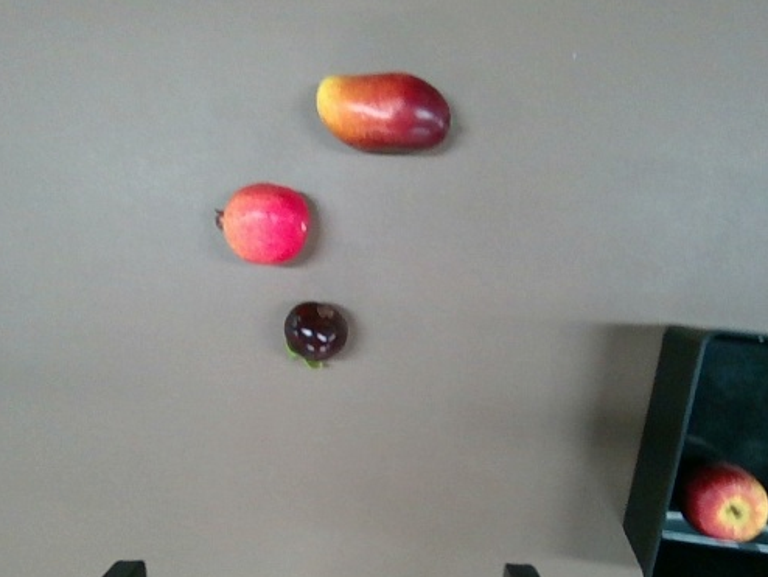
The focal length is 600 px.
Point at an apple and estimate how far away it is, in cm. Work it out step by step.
Location: (728, 504)
Opposite edges: (723, 540), (732, 465)
Size in pixels = √((732 − 723)² + (540 − 465)²) = 76 px
Actual size ≈ 7.0 cm
Distance = focal length × actual size ÷ size in pixels = 600 × 7.0 ÷ 76 = 55.3 cm
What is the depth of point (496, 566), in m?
0.650
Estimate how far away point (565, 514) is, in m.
0.630
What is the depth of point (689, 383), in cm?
50.1
